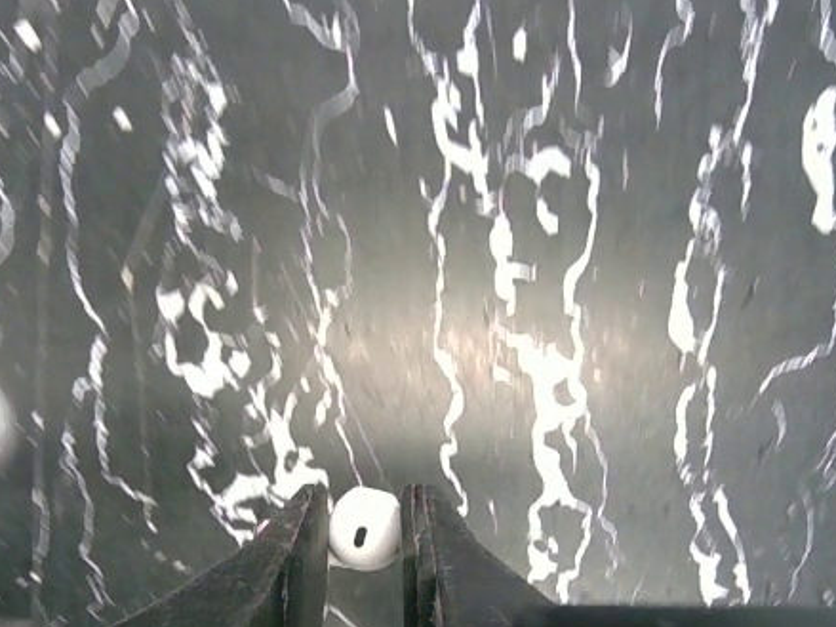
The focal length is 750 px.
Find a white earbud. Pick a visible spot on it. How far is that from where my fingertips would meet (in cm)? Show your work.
Where the fingertips would meet: pixel (366, 499), depth ≈ 14.9 cm
White earbud: pixel (364, 521), depth ≈ 14.3 cm
Forward = object depth − fingertip depth = 14.3 − 14.9 = -0.6 cm
Right of the fingertips ≈ 0.0 cm
Down from the fingertips ≈ 0.3 cm
Total distance = √(forward² + right² + down²) = √((-0.6)² + 0.0² + 0.3²) = 0.7 cm
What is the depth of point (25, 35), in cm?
28.4
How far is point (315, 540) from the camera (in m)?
0.109
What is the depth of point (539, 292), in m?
0.287
